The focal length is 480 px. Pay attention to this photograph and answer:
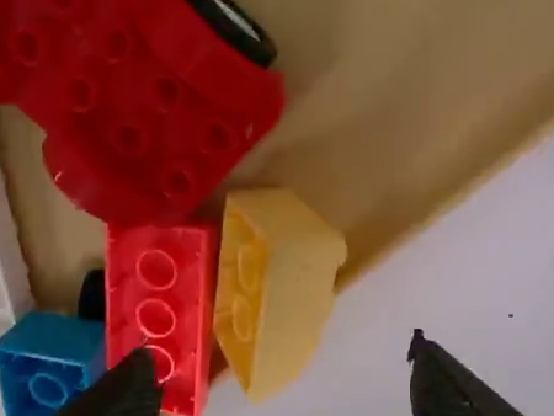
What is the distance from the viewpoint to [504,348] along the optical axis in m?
0.153

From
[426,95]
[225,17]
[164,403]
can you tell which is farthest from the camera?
[164,403]

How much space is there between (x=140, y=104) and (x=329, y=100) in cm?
5.0

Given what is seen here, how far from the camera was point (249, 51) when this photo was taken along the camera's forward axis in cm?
10.9

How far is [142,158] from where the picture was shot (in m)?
0.120

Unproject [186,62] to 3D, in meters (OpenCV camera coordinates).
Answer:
(-0.020, -0.032, 0.106)

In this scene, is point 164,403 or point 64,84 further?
point 164,403

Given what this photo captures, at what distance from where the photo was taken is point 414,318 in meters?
0.155

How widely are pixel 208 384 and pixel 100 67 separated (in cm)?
11.0

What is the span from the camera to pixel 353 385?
16.9 cm

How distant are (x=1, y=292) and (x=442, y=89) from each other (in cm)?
14.9

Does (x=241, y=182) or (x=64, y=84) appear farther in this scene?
(x=241, y=182)

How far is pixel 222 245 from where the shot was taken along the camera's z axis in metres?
0.134

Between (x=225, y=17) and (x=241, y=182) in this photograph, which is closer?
(x=225, y=17)

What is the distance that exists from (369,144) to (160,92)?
5.8 centimetres

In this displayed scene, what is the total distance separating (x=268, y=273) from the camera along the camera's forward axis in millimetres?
114

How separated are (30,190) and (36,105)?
0.163ft

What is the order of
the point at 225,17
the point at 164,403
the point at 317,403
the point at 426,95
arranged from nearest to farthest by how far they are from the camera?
the point at 225,17 → the point at 426,95 → the point at 164,403 → the point at 317,403

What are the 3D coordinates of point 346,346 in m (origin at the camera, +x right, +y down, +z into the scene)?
(0.024, 0.047, 0.163)

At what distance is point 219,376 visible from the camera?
0.552 feet

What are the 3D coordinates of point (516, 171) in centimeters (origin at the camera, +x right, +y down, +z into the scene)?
(6.7, -1.0, 13.2)

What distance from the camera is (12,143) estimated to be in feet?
0.498

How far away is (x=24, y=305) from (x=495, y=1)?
16.9 cm
